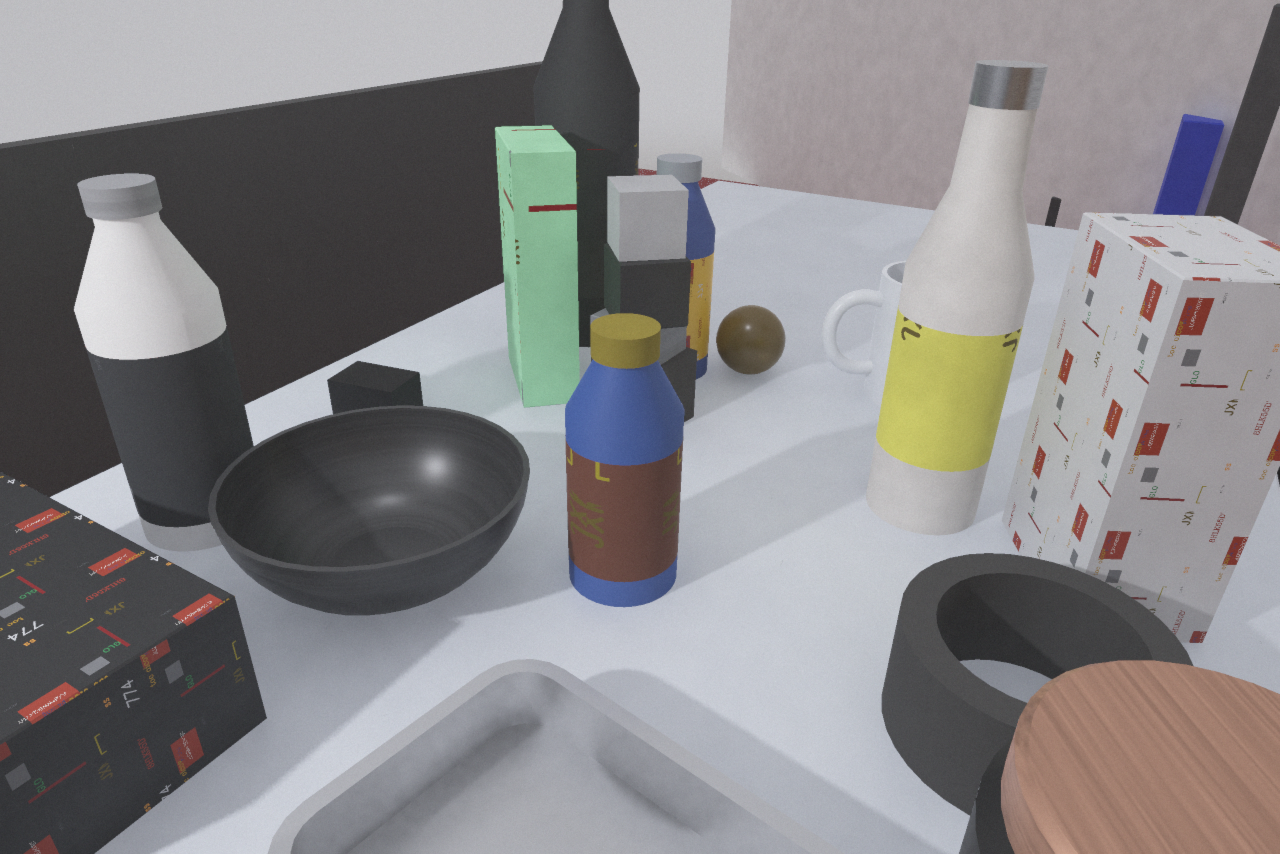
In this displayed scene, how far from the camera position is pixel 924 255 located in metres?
0.412

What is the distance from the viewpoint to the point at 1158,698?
0.160 metres

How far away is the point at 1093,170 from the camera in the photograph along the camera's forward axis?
2754 millimetres

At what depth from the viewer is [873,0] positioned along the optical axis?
3.620 meters

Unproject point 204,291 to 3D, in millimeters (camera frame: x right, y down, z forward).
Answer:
(-203, -63, 402)

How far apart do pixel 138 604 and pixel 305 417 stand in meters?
0.270

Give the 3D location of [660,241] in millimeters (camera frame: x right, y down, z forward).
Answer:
(12, -106, 495)

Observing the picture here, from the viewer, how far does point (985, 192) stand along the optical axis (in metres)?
0.390

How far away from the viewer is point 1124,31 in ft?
8.457

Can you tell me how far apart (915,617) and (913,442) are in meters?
0.133

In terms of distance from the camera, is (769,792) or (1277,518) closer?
(769,792)

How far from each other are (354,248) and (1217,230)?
84.9 centimetres

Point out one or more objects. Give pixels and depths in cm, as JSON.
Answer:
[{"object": "bowl", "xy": [372, 507], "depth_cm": 46.1}, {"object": "box", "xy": [1155, 412], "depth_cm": 33.8}]

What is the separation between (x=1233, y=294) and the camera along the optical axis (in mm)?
314

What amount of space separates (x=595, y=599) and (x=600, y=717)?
0.099m

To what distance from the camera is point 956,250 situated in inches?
15.69

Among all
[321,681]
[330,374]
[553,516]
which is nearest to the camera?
[321,681]

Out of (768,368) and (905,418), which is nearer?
(905,418)
